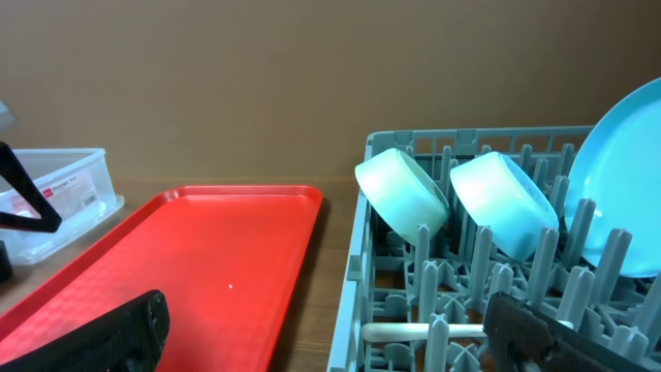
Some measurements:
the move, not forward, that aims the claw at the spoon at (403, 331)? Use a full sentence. Centering the claw on the spoon at (403, 331) means moving it 6.0 cm to the right and 14.5 cm down.
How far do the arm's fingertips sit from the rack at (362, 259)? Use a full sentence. From the end effector fingertips to the rack at (362, 259) it is 16.9 cm.
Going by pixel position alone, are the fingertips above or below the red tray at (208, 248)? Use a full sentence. The fingertips appear below the red tray at (208, 248) in the camera image.
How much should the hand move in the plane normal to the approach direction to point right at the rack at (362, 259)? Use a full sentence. In the tool frame, pointing the fingers straight at the rack at (362, 259) calls for a shift of 2.6 cm to the right and 9.0 cm down.
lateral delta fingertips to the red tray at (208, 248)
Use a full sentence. The lateral move that lines the hand up with the red tray at (208, 248) is 16.3 cm to the left.
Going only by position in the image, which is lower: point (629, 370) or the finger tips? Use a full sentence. Point (629, 370) is lower in the image.
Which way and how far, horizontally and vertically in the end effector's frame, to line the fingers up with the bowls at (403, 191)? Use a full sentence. To line the gripper up with the bowls at (403, 191) in its own frame, it should move 7.4 cm to the right and 7.3 cm down.
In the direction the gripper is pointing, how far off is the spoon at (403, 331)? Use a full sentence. The approach depth from the fingertips to the spoon at (403, 331) is about 12.2 cm.
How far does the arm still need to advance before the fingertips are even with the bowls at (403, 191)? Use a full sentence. The fingertips would draw level with the bowls at (403, 191) after a forward move of 22.9 cm.
